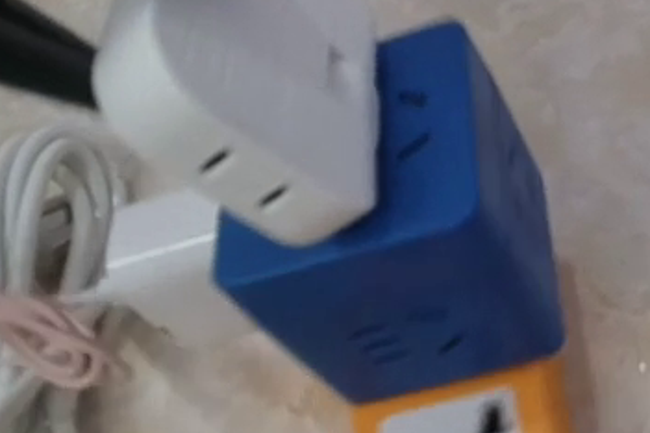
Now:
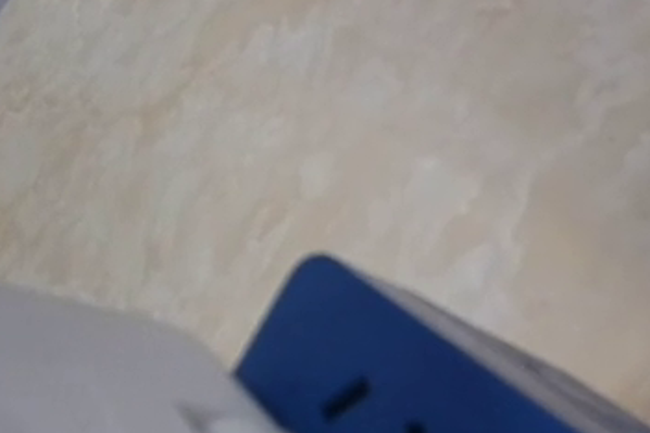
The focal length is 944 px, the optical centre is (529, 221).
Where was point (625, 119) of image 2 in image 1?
[530, 27]
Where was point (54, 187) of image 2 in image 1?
hidden
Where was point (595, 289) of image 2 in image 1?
hidden
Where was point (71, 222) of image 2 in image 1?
hidden
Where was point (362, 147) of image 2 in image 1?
hidden
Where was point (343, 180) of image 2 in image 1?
hidden
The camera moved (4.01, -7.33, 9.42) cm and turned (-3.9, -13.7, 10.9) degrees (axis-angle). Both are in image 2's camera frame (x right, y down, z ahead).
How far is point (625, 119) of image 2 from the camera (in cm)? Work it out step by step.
In image 1: (530, 27)
Lens distortion: small
With the camera's turn undone = (530, 27) rotated by (3.9, 13.7, -10.9) degrees = (716, -65)
Shift in y = -65 - 119 = -184 px
Pixels from centre = -65 - 221 = -286 px
Depth = (focal length * move down - pixels from centre * move ahead) / shift = (944 * (-7.33) - (-286) * 9.42) / (-184) = (-6919.52 - (-2694.12)) / (-184) = -4225.4 / (-184) = 23.0 cm
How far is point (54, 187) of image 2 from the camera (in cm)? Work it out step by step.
In image 1: hidden, so can't triangulate
Depth: about 38.5 cm
